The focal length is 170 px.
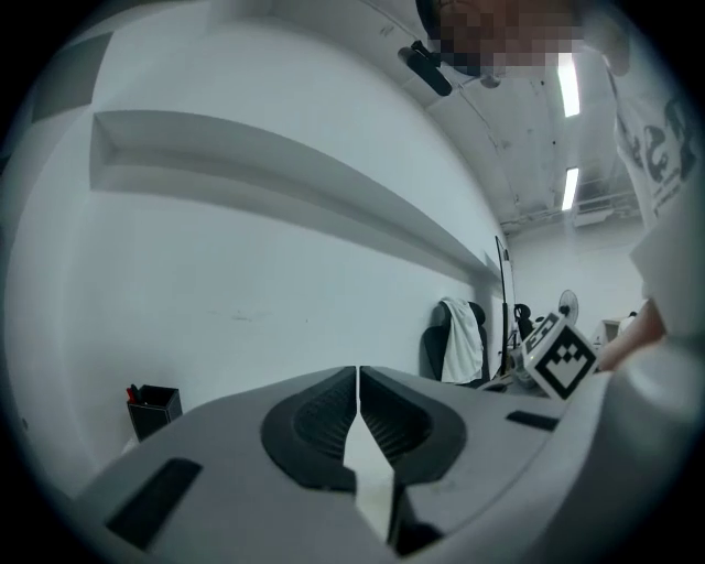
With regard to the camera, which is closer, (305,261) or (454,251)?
(305,261)

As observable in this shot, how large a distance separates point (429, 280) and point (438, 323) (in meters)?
0.24

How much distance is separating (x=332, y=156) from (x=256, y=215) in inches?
10.56

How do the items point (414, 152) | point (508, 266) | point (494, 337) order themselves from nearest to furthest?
point (414, 152) < point (508, 266) < point (494, 337)

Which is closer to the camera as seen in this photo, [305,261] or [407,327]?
[305,261]

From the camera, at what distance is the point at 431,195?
28.29 inches

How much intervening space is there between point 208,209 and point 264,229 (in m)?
0.17

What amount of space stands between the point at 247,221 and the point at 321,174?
26.2 cm

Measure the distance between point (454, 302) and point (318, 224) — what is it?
31.91 inches

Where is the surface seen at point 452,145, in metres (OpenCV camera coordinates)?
(1.170, -1.602, 1.468)

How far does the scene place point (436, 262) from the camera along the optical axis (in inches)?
38.49

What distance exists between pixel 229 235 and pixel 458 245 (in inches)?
43.66

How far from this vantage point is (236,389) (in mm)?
324

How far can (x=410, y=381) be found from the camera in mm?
79

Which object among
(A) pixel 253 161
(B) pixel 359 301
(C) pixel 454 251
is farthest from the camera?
(C) pixel 454 251

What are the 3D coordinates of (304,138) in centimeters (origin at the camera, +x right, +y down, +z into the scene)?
(-12.8, -37.8, 34.9)

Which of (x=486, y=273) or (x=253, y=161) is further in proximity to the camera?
(x=486, y=273)

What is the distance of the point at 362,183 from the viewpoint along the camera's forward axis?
0.49m

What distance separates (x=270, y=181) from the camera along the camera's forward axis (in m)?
0.44

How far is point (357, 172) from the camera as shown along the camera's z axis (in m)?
0.45

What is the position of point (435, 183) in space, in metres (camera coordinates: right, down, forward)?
(0.463, -0.550, 0.799)

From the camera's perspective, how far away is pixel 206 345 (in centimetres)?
30.5

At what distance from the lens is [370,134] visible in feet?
1.71
